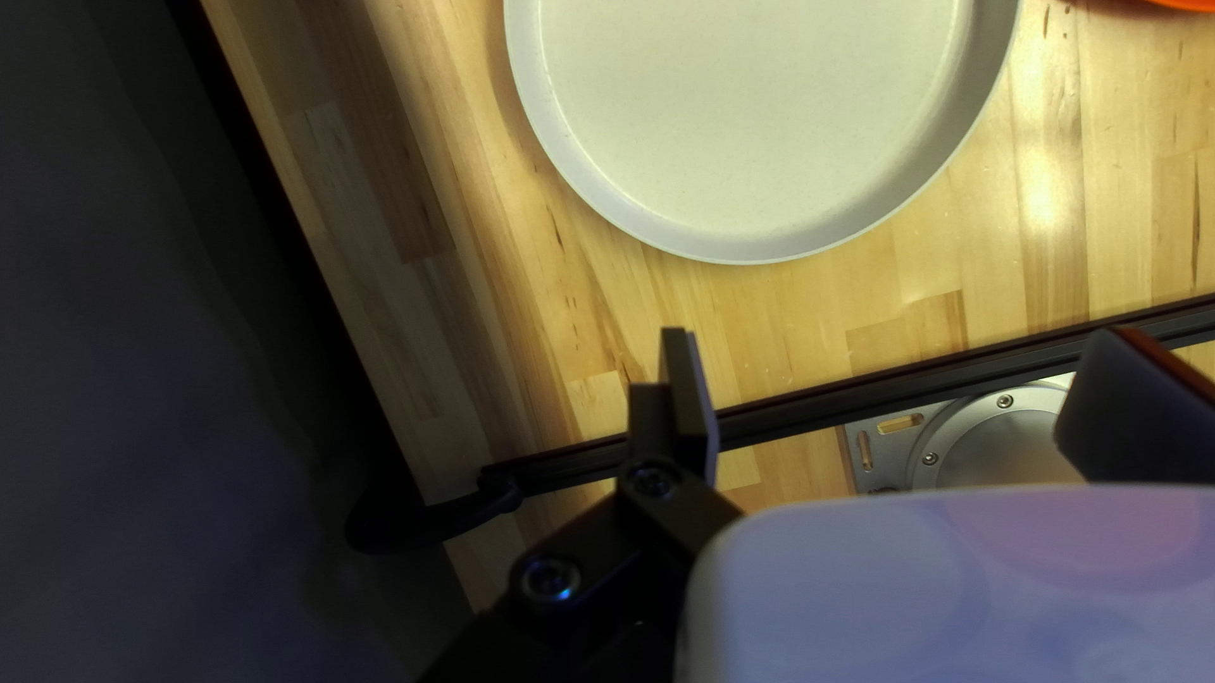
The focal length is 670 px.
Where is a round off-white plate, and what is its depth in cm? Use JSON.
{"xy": [748, 122], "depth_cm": 36.1}
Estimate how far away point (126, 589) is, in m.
0.337
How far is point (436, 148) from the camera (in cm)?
37.4
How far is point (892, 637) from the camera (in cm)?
6.3
